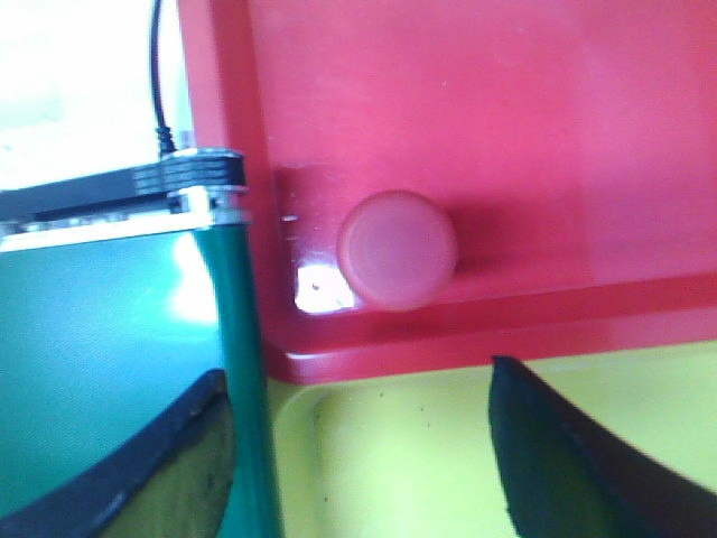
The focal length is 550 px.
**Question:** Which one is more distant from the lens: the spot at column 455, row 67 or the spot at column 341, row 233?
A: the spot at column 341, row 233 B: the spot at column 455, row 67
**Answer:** B

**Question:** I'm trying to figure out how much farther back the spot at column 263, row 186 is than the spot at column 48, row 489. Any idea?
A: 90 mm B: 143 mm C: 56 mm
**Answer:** C

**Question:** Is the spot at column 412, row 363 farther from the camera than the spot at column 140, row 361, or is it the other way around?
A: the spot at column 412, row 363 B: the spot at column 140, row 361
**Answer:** A

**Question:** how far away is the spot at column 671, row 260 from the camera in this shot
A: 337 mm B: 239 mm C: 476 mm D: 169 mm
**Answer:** B

